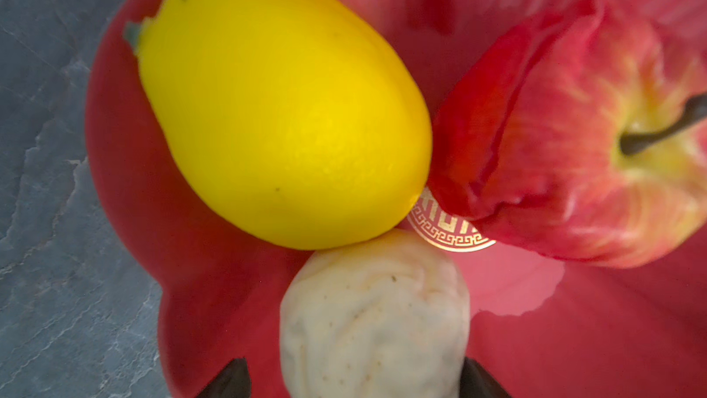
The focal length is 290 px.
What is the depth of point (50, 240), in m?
0.144
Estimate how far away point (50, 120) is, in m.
0.132
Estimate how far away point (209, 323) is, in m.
0.103
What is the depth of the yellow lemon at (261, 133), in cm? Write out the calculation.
Actual size ≈ 5.7 cm
Edge pixels: (205, 202), (358, 16)
Size in the image = √((358 - 205)² + (202 - 16)²) = 241 px
Distance from the camera = focal length × actual size / size in the image = 290 × 5.7 / 241 = 6.9 cm
